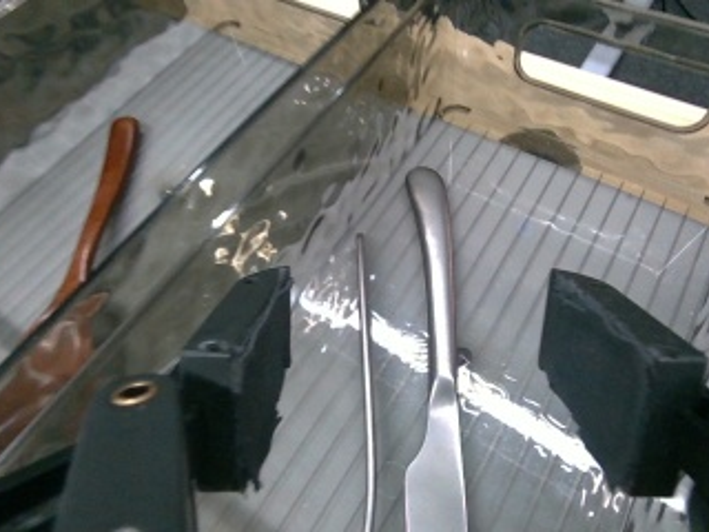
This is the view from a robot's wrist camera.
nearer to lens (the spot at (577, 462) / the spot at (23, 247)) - the spot at (577, 462)
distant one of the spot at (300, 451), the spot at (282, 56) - the spot at (282, 56)
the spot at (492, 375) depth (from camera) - 0.19 m
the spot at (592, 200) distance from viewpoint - 0.22 m
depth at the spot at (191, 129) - 0.28 m
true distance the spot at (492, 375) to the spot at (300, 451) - 0.08 m
